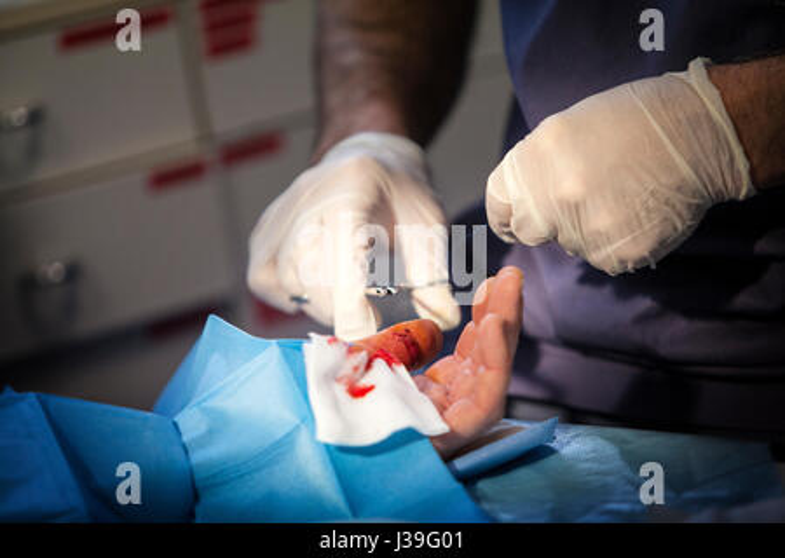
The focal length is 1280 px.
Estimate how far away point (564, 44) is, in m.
0.86
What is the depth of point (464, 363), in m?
0.80
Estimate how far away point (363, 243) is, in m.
0.88
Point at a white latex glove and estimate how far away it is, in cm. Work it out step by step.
Position in the image: (621, 171)
Edges: (489, 220), (733, 129)
Size in pixels = √((733 - 489)² + (220 - 129)²) = 260 px
Physical size ≈ 16.0 cm
Distance from the camera = focal length · physical size / size in pixels = 1280 · 16.0 / 260 = 78.8 cm
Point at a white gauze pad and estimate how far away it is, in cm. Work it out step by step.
Position in the image: (363, 396)
Edges: (306, 367), (443, 433)
Size in pixels = √((443 - 306)² + (433 - 367)²) = 152 px
Physical size ≈ 8.9 cm
Distance from the camera = focal length · physical size / size in pixels = 1280 · 8.9 / 152 = 74.9 cm
